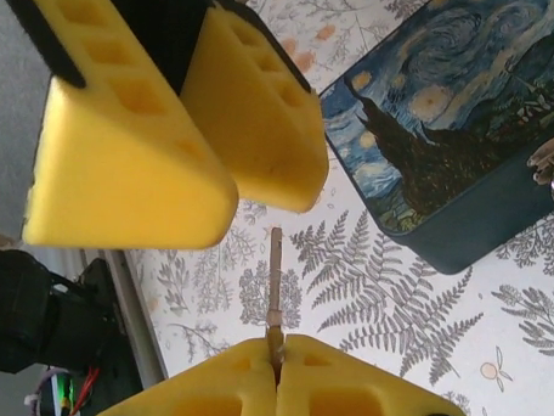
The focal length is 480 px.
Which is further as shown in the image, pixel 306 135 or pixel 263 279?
pixel 263 279

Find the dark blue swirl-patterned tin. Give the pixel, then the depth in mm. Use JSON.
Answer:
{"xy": [473, 96], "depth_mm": 245}

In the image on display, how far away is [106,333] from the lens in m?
0.459

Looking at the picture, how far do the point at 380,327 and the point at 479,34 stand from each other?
0.185 meters

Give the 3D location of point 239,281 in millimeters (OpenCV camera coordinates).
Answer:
(-31, 61, 401)

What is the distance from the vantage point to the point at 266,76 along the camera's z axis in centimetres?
12.9

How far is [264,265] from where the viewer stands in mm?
392

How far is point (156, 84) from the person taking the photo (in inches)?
3.64

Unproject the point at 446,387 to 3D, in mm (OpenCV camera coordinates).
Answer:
(94, 99, 269)

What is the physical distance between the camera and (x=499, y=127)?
22.9cm

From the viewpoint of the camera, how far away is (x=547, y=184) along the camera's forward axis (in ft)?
0.801

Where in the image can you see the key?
(275, 276)

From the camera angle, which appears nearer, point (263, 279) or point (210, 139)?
point (210, 139)

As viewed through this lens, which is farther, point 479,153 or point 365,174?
point 365,174

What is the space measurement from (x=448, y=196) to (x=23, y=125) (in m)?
0.197

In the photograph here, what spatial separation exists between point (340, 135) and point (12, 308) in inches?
11.76

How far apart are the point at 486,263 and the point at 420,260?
0.133 ft

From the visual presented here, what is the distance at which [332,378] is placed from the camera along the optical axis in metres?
0.075

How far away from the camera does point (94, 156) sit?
81mm
